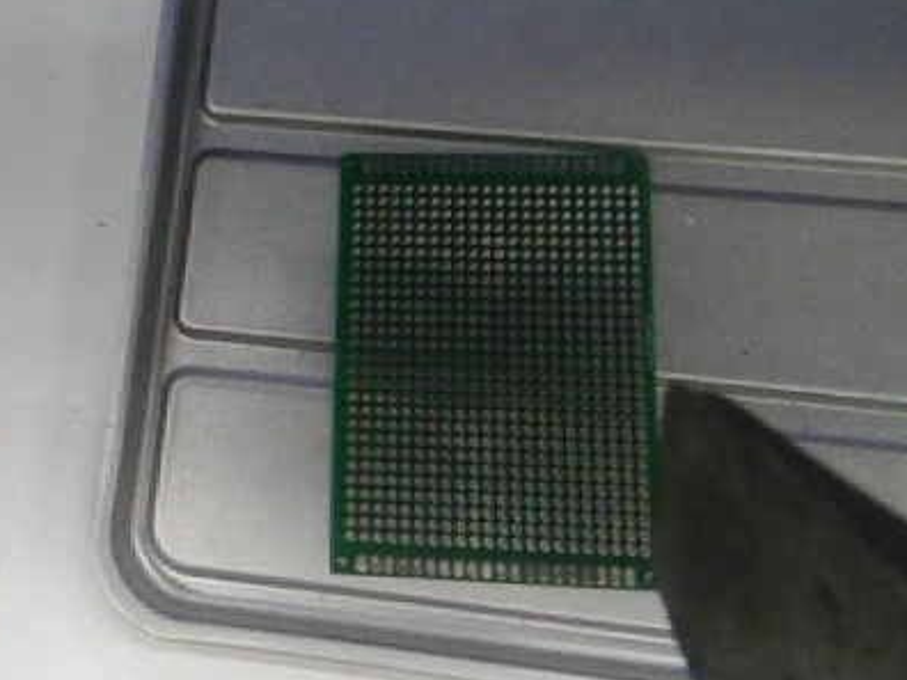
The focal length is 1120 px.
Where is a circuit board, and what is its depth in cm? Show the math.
Pixel: (493, 365)
Endpoints: (492, 579), (501, 153)
Apparent size = √((501 − 492)² + (579 − 153)²) = 426 px
True size ≈ 8.0 cm
Distance from the camera = focal length × true size ÷ apparent size = 1120 × 8.0 ÷ 426 = 21.0 cm
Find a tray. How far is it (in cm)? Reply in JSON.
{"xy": [262, 415], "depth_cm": 22.0}
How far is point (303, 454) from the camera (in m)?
0.218
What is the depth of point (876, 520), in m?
0.087
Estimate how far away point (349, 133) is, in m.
0.230
